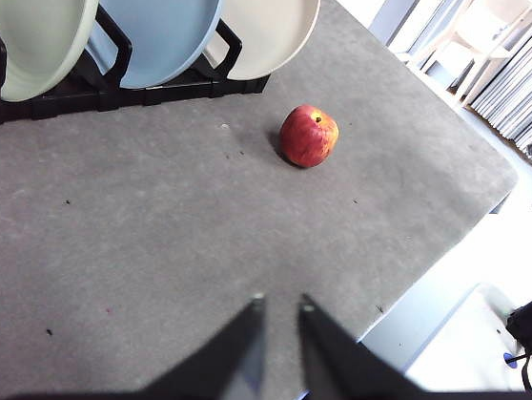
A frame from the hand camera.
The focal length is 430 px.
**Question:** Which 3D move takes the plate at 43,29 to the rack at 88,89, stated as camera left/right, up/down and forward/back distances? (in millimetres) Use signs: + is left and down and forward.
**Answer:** -12, +36, +67

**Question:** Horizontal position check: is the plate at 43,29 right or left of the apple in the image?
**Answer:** left

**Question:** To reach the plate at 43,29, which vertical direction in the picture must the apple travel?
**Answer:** up

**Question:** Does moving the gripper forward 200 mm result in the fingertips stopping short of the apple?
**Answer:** yes

